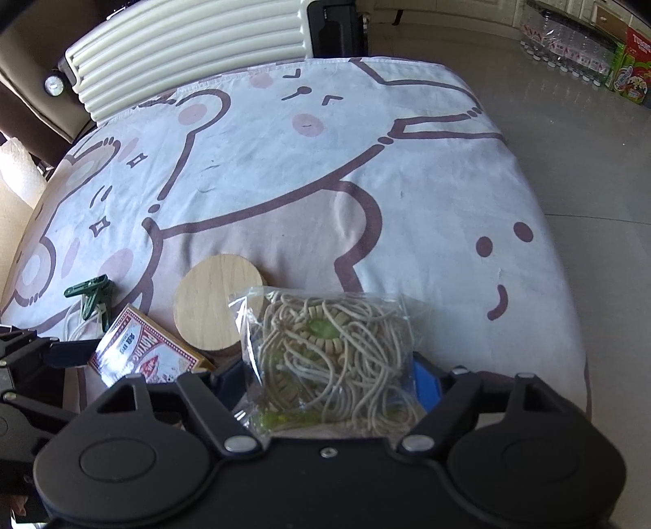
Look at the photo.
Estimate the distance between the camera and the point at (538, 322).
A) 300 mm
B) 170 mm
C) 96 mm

B)

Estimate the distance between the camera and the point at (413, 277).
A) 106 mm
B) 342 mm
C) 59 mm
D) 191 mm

D)

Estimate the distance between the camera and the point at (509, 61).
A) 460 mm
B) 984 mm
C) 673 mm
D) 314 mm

C)

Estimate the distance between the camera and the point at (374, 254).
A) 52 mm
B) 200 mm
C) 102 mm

B)

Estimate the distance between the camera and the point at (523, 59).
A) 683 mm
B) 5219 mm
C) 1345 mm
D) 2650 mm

A)

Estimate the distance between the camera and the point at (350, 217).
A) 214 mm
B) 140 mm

A)

